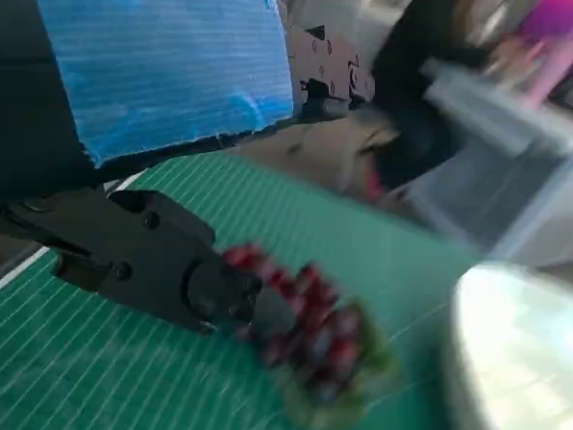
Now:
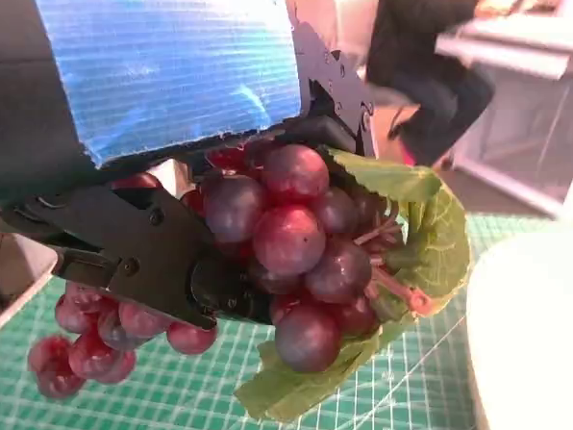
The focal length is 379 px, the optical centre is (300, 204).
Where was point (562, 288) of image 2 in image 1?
[498, 307]
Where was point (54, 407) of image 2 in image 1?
hidden
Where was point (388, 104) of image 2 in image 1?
[368, 121]
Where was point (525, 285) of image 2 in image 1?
[478, 298]
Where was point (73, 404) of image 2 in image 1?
hidden
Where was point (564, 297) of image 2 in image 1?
[497, 314]
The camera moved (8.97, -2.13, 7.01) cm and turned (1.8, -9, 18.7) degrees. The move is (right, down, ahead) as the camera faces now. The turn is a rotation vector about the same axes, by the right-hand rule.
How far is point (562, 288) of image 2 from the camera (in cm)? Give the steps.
In image 1: (498, 307)
Lens distortion: small
Corrected for the turn = (498, 307) rotated by (-1.8, 9, -18.7) degrees = (611, 244)
Disparity in x = 611 - 562 = 49 px
Pixels from centre = 611 - 300 = 311 px
Depth = (focal length · move right - pixels from centre · move ahead) / disparity = (379 · 8.97 - 311 · 7.01) / 49 = (3399.63 - 2180.11) / 49 = 1219.52 / 49 = 24.9 cm
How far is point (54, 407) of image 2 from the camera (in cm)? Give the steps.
In image 1: hidden, so can't triangulate
Depth by eye ≈ 21.2 cm
